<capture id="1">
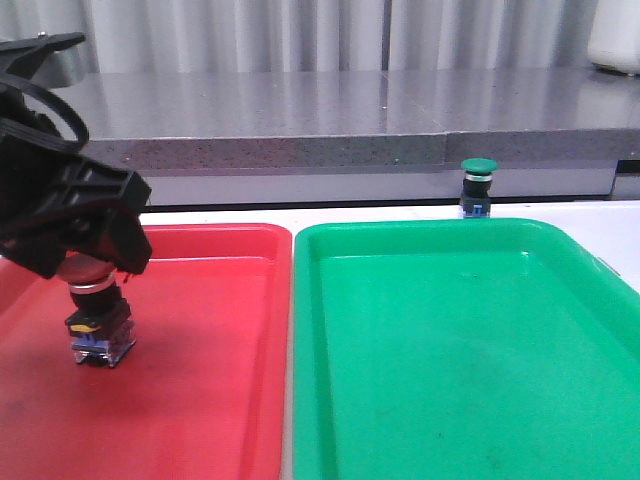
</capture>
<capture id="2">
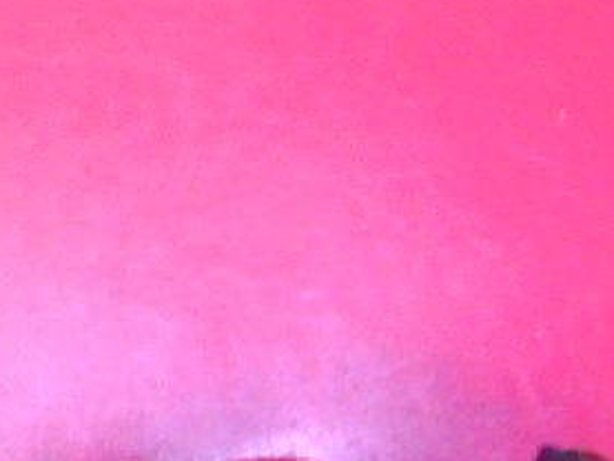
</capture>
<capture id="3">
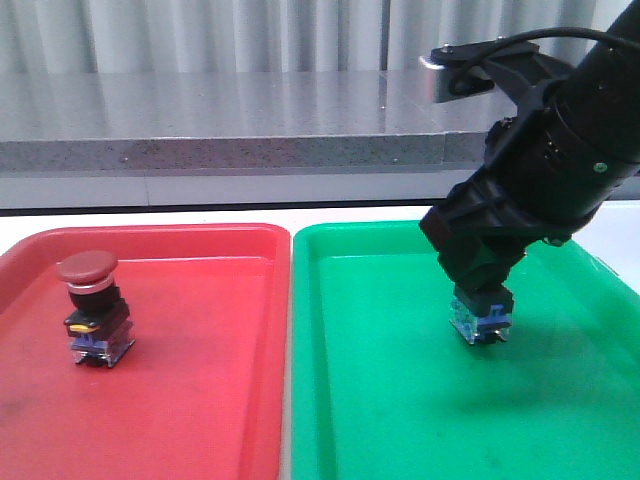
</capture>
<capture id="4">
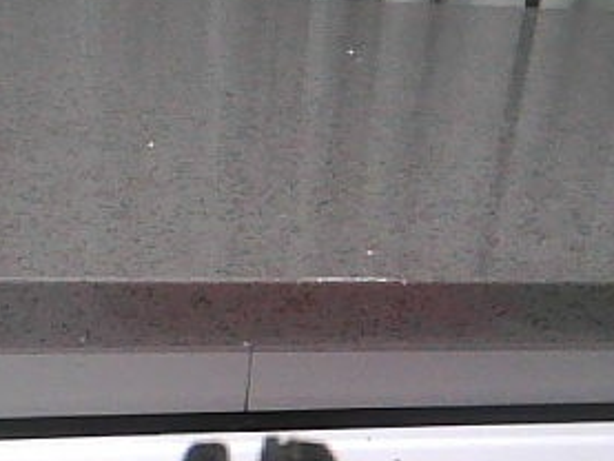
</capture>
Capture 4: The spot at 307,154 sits 739 mm from the camera.
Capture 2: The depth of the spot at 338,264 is 204 mm.
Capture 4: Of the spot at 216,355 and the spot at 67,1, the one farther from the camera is the spot at 67,1.
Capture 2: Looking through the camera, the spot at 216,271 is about 200 mm away.
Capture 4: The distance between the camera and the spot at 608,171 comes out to 764 mm.
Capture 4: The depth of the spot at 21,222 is 589 mm.
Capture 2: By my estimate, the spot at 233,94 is 209 mm from the camera.
